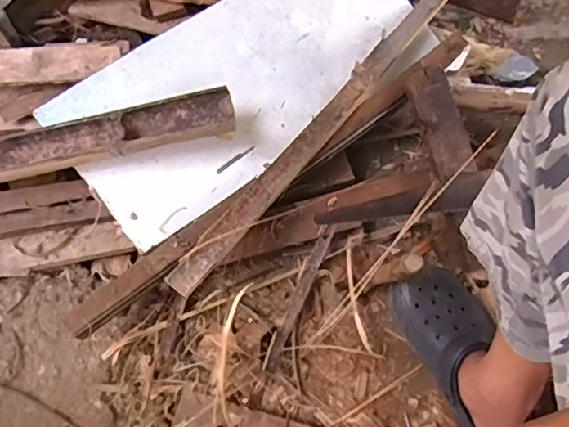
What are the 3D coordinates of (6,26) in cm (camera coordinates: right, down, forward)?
(-46.5, -31.3, 93.2)

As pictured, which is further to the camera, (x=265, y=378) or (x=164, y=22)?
(x=164, y=22)

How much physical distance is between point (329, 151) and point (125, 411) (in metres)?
0.484

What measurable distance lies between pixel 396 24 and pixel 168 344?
2.037 feet

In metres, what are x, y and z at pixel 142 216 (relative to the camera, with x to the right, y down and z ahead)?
(-0.212, 0.004, 0.832)

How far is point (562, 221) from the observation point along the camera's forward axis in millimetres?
457

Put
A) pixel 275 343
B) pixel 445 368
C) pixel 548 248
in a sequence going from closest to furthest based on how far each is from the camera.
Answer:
pixel 548 248 → pixel 445 368 → pixel 275 343

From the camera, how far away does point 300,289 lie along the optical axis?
2.703ft

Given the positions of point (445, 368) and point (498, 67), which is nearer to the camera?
point (445, 368)

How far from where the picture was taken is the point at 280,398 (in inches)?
31.07

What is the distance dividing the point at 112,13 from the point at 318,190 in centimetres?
49.7

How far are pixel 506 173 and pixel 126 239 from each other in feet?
1.844

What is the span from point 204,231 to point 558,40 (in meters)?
0.713

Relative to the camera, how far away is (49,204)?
86.2 centimetres

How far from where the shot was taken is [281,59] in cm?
88.7

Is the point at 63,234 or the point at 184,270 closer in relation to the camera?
the point at 184,270

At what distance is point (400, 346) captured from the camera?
804mm

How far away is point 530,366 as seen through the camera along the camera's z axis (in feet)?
2.061

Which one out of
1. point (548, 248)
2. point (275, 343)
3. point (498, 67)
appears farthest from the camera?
point (498, 67)

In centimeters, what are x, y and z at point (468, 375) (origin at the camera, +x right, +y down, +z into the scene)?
(23.7, 20.7, 69.5)

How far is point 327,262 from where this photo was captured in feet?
2.762

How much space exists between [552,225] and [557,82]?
0.122 m

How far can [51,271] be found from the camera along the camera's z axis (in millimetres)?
877
